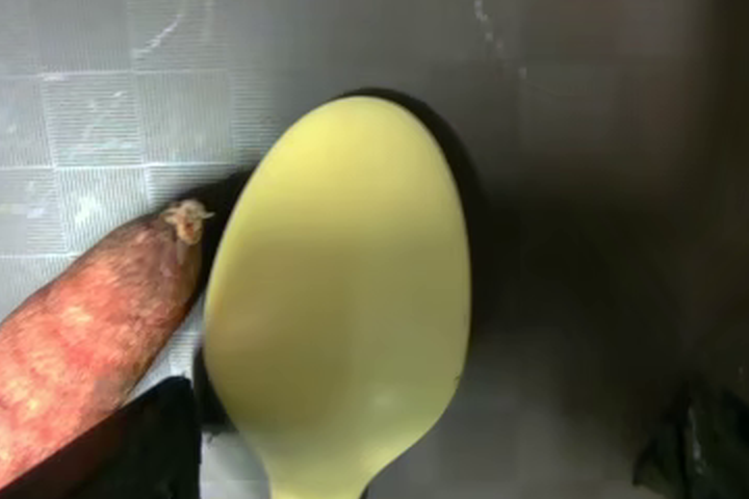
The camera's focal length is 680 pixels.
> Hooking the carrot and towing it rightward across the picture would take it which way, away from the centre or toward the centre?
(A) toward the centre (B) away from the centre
A
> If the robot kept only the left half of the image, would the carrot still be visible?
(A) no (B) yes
B
